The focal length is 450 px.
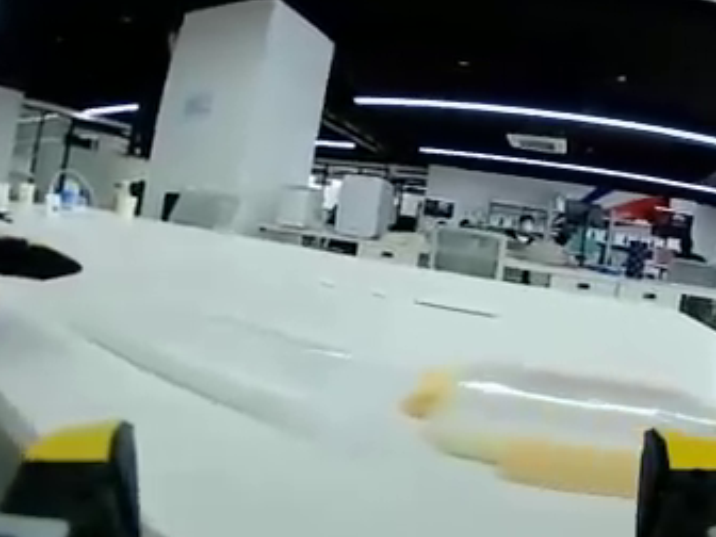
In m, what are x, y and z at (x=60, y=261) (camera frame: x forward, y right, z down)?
(0.272, -0.215, -0.002)

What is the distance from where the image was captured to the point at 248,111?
3045mm

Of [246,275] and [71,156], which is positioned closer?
[246,275]

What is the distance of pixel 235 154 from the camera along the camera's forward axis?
10.061 feet

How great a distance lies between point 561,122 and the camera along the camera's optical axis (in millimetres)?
4391

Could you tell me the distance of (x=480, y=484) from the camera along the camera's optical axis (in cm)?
18.4

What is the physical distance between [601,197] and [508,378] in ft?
15.752

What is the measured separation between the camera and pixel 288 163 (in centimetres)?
350.8

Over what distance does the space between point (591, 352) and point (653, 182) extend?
4907 mm

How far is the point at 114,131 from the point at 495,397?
5094mm

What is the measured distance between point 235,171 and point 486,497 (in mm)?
3133

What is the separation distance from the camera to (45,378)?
20.6 centimetres

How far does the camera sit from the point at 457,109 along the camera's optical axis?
4.490 m

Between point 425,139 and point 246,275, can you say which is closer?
point 246,275

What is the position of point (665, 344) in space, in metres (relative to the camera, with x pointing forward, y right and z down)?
(0.517, 0.429, 0.114)

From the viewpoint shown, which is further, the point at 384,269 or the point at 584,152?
the point at 584,152

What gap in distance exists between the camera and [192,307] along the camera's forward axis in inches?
17.23

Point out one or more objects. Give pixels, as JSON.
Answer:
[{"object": "clear lid", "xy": [224, 361]}, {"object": "clear storage box", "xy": [576, 435]}]
